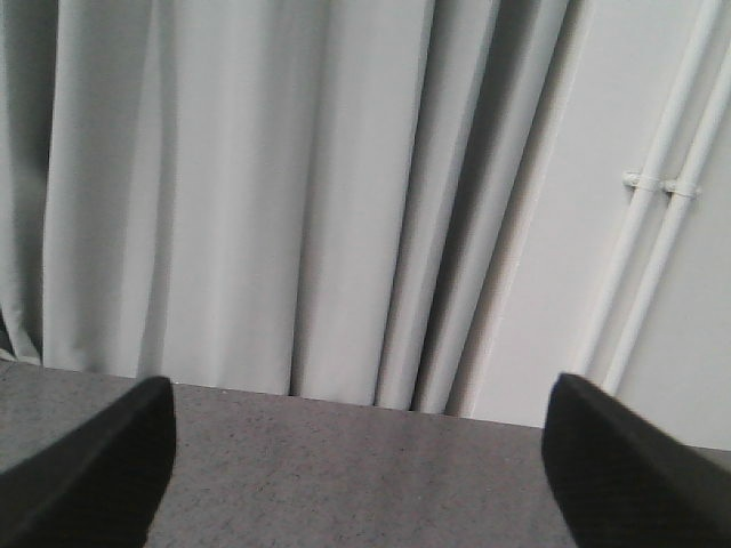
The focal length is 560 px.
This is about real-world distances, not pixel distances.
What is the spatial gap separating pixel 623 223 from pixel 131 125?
574 millimetres

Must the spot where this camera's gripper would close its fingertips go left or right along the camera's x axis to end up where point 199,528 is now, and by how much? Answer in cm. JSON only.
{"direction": "left", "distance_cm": 15.0}

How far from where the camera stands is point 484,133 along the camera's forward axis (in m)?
0.65

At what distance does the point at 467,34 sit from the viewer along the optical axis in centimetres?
58.5

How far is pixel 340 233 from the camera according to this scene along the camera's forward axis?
66.4cm

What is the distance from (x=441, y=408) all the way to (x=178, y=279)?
0.38 metres

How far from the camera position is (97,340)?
0.68 meters

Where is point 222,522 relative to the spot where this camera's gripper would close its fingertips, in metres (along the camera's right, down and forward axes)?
(-0.133, 0.201, 0.387)

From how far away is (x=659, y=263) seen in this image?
67.8 centimetres

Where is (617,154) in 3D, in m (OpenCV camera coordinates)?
(0.284, -0.123, 0.646)

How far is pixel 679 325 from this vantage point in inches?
28.79

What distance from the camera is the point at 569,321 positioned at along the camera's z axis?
713mm

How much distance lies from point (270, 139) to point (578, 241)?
0.38 m

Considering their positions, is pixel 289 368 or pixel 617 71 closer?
pixel 617 71

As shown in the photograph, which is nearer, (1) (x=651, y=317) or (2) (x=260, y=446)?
(2) (x=260, y=446)

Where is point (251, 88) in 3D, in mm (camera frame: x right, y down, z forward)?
(-122, -180, 580)

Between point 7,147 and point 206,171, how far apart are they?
192 mm

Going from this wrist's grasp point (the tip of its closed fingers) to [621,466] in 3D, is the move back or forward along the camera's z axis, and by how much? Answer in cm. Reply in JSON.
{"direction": "back", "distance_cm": 2.9}

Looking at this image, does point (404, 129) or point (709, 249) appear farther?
point (709, 249)

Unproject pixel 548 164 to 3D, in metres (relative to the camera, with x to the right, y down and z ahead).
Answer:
(0.205, -0.111, 0.643)

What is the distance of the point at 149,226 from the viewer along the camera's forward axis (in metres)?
0.66

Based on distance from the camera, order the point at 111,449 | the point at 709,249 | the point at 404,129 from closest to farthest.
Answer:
the point at 111,449 → the point at 404,129 → the point at 709,249

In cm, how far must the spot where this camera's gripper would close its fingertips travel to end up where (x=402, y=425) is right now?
61.4

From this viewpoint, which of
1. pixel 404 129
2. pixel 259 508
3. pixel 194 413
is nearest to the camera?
pixel 259 508

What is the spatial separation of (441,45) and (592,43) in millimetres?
163

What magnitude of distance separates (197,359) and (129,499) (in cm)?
64.4

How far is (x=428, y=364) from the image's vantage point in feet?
2.41
